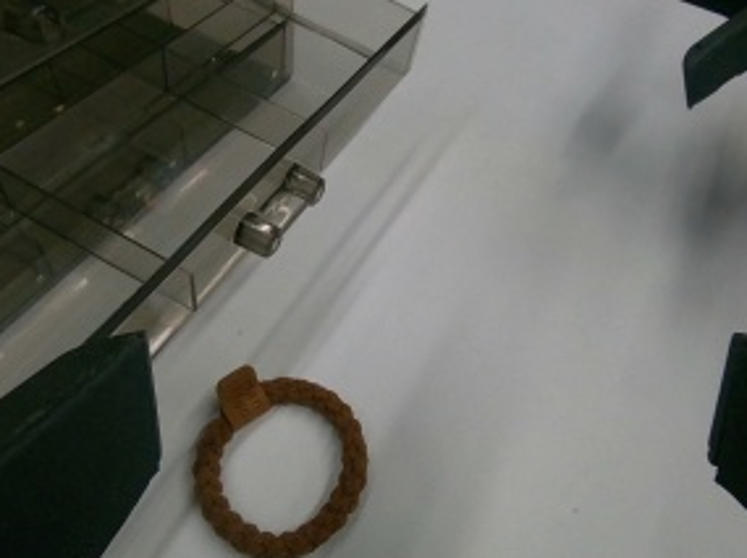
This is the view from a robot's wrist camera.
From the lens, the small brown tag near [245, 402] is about 0.174 m away.
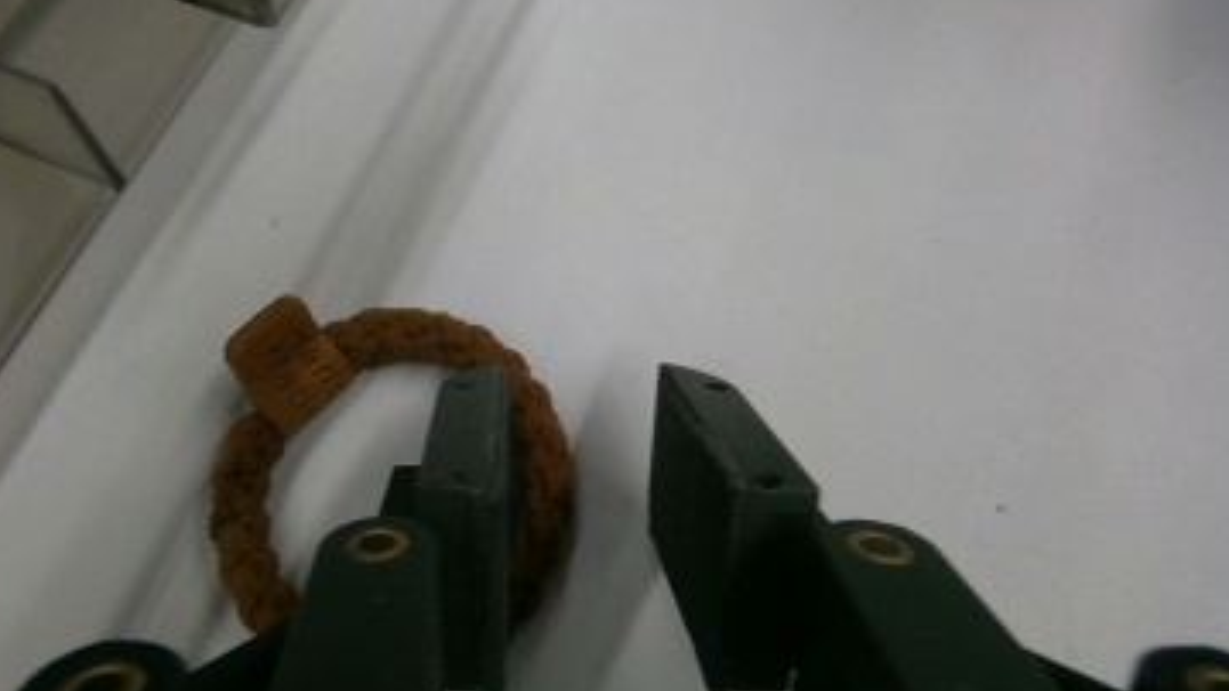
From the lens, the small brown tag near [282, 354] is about 0.104 m away.
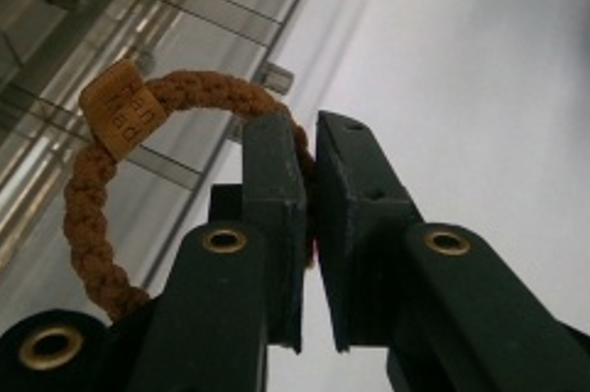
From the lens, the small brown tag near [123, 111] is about 0.091 m away.
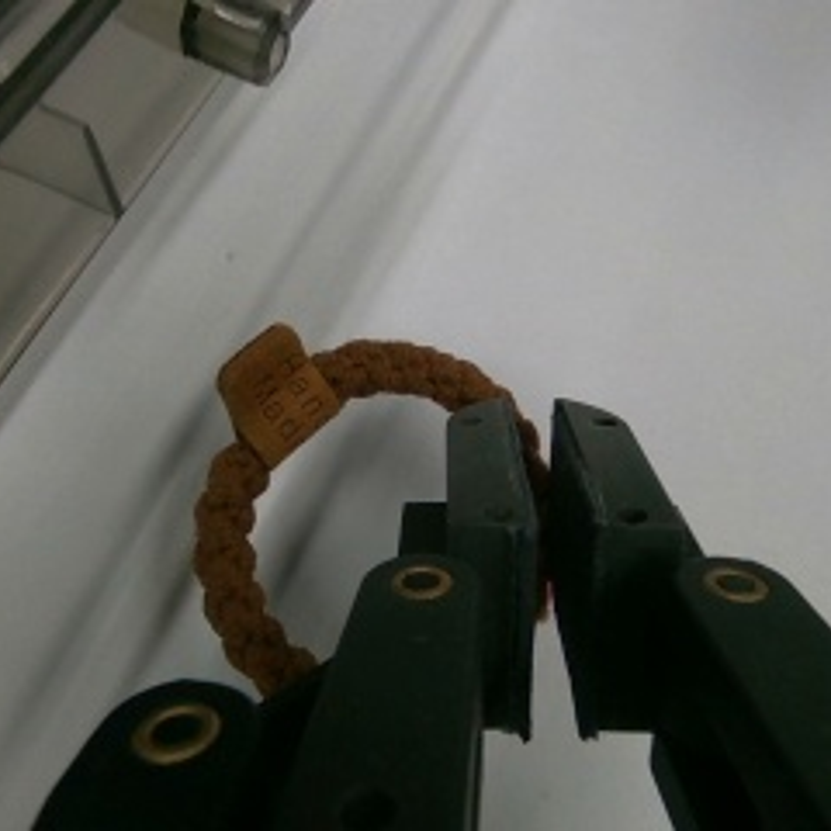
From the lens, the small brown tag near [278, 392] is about 0.091 m away.
